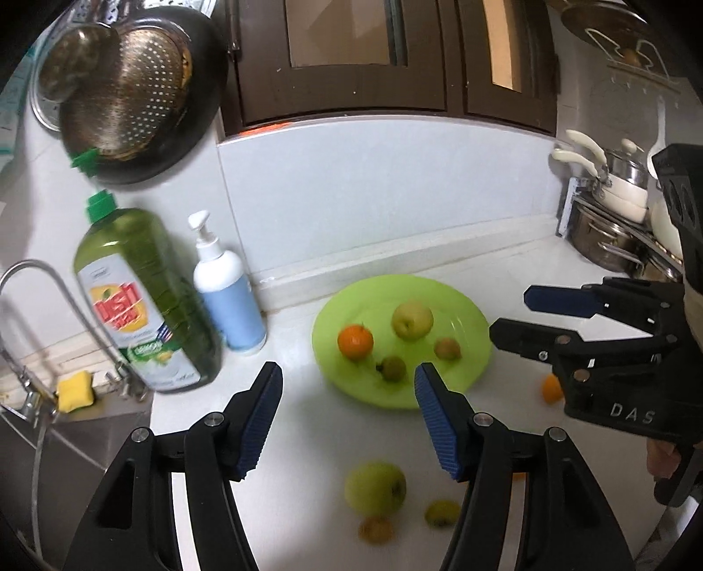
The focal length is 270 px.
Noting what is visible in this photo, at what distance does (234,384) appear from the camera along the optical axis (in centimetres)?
29.5

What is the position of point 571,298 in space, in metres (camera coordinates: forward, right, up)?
(0.127, 0.142, 0.000)

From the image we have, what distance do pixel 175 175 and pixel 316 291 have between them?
25.9cm

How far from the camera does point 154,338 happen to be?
221 millimetres

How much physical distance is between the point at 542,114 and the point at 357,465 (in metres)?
0.78

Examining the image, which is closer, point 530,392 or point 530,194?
point 530,392

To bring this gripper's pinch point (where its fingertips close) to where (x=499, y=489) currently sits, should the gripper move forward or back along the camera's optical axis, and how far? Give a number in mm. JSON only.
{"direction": "back", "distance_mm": 85}

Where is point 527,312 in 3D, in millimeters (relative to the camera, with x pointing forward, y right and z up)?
(344, 272, -22)

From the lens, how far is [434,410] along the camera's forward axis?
0.09 meters

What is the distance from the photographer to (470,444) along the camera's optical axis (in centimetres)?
6.7

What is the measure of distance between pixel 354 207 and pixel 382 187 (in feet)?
0.16

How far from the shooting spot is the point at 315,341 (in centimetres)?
31.5

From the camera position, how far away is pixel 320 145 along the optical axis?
0.964 feet

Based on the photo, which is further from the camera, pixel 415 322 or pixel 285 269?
pixel 285 269

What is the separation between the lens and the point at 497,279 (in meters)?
0.41

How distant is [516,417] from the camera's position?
0.23 m

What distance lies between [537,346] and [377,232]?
32.0cm

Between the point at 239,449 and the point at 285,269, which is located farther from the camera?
the point at 285,269

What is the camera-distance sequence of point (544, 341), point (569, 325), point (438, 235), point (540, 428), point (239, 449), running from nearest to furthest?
1. point (239, 449)
2. point (544, 341)
3. point (540, 428)
4. point (569, 325)
5. point (438, 235)

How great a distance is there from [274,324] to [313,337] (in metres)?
0.08

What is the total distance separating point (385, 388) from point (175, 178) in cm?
33.9

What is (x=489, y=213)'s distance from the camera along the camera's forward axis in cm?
44.7

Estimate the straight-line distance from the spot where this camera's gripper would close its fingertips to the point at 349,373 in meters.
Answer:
0.16

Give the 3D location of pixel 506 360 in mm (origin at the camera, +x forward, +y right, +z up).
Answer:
(286, 196, -77)

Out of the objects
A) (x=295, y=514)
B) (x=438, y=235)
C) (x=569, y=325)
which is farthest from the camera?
(x=438, y=235)

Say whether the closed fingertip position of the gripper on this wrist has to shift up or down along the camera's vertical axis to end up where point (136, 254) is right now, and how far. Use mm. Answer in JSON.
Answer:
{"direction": "up", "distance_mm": 73}

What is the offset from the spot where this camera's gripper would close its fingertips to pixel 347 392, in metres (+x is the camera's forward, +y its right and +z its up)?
(0.127, 0.000, -0.059)
